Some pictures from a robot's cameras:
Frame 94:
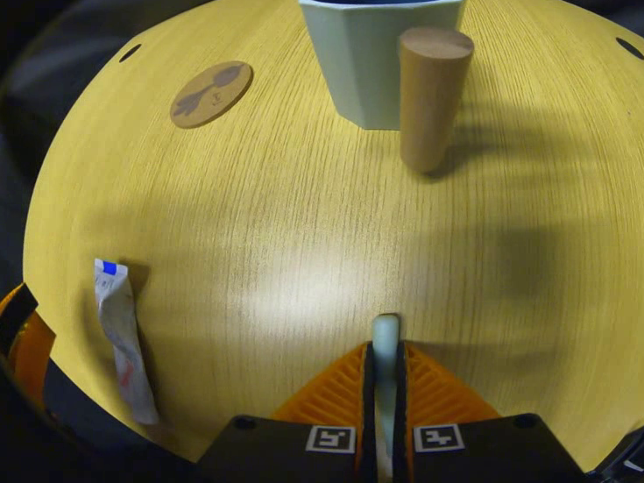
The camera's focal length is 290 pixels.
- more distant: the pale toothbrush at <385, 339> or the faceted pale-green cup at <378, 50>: The pale toothbrush
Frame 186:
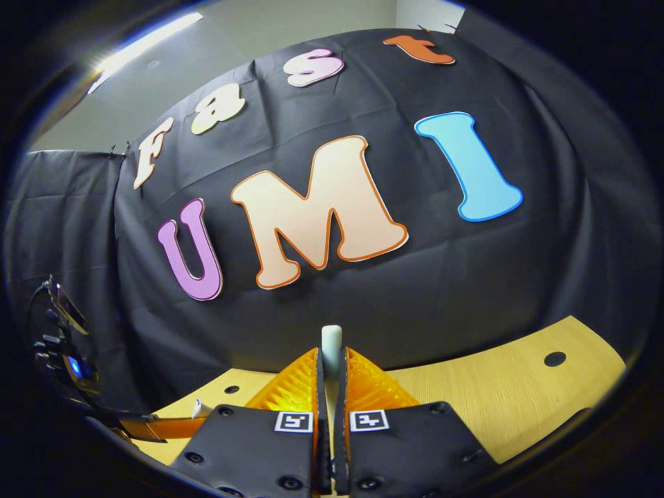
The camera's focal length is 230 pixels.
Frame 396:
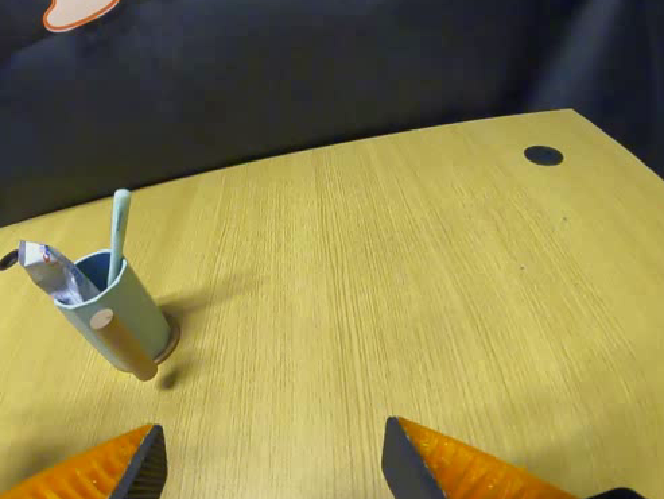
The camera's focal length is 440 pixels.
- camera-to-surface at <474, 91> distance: 59.6 centimetres
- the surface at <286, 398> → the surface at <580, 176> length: 43.2 centimetres
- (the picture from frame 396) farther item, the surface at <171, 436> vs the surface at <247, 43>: The surface at <247, 43>
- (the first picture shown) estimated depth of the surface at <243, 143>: 17.8 centimetres
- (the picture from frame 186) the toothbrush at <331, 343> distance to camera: 12.7 centimetres
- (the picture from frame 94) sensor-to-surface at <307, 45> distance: 18.8 centimetres
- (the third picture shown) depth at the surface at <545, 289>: 34.7 centimetres
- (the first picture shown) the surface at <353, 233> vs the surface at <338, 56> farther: The surface at <353, 233>
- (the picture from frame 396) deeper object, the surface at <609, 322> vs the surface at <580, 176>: The surface at <580, 176>
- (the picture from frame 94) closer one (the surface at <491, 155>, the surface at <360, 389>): The surface at <360, 389>
